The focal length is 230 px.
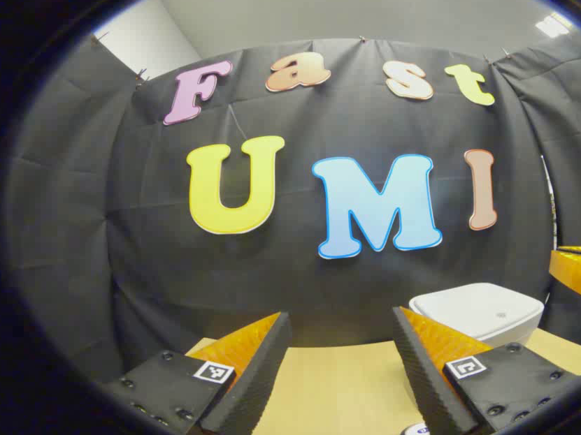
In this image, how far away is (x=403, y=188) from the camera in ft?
1.993

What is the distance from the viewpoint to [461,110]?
0.570 meters

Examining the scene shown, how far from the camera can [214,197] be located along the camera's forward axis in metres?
0.712

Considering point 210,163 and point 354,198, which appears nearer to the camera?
point 354,198

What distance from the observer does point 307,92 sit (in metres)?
0.683

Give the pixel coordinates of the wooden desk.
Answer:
(338,391)

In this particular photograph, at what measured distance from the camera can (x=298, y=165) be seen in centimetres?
67.5

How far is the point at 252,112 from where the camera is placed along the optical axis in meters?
0.714

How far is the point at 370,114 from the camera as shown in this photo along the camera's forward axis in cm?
64.1

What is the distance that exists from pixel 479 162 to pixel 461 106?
277mm

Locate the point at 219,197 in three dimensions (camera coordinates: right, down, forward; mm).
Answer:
(-238, -71, 712)

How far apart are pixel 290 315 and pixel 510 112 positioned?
4.289 feet

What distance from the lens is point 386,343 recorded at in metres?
0.601

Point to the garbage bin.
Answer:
(478, 313)

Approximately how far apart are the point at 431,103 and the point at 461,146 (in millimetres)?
219

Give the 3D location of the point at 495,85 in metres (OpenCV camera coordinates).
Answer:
(0.896, -0.719, 0.514)

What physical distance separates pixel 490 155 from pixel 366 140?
0.489m

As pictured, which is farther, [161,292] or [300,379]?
[161,292]

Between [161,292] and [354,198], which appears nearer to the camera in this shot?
[354,198]
